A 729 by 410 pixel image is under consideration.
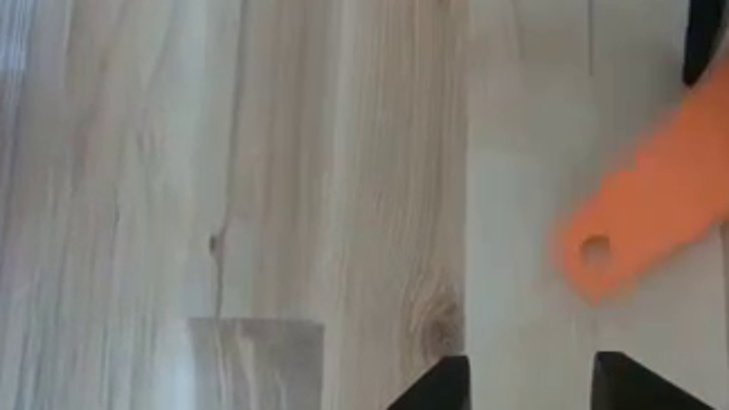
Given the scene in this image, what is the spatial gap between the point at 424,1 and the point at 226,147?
0.280 feet

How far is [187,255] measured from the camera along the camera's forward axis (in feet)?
0.770

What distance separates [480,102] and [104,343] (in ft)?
0.463

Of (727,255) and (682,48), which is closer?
(727,255)

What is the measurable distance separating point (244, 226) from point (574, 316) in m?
0.109

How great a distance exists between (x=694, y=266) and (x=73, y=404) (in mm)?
198

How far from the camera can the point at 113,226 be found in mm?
238

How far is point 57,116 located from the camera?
9.81 inches

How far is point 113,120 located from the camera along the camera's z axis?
248mm

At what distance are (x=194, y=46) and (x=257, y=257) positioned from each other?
76 millimetres

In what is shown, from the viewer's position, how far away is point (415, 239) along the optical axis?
0.235 metres

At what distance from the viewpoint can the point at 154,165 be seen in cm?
24.4

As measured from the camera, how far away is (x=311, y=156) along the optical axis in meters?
0.244

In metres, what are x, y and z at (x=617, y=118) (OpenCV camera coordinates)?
(0.088, -0.030, 0.246)

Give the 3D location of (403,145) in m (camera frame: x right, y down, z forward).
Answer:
(0.014, -0.019, 0.245)

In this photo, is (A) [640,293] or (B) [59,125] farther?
(B) [59,125]

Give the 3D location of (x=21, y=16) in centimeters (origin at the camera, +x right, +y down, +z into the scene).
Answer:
(-11.1, -6.1, 26.0)

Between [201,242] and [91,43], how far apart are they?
3.05 inches

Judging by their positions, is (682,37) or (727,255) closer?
(727,255)

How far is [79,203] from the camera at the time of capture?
0.240 metres

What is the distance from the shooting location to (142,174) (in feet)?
0.796
